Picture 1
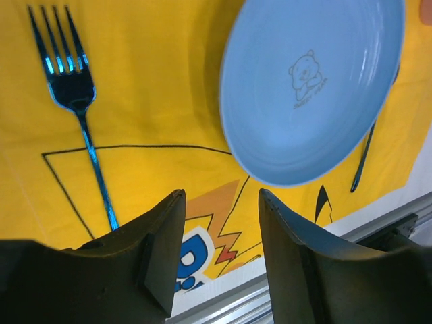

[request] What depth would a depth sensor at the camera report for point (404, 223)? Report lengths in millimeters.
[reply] 530
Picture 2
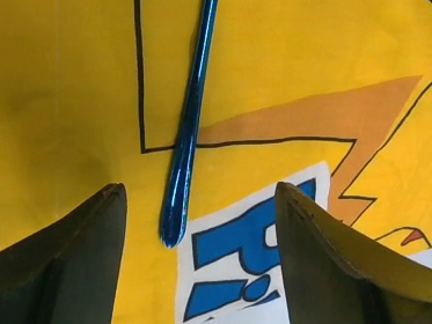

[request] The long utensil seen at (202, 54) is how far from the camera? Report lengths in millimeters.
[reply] 142
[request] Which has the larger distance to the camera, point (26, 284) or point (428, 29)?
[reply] point (428, 29)
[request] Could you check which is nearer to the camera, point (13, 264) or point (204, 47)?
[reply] point (13, 264)
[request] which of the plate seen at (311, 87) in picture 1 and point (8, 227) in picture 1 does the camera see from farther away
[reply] plate seen at (311, 87) in picture 1
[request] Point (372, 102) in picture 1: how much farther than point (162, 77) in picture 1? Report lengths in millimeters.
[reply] 95
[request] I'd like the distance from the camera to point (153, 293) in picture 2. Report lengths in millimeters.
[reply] 200
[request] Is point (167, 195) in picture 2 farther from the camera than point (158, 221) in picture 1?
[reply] yes
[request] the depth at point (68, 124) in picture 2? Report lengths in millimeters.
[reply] 135
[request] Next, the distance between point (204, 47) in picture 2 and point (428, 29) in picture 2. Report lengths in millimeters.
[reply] 110
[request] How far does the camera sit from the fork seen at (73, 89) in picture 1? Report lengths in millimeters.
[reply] 156
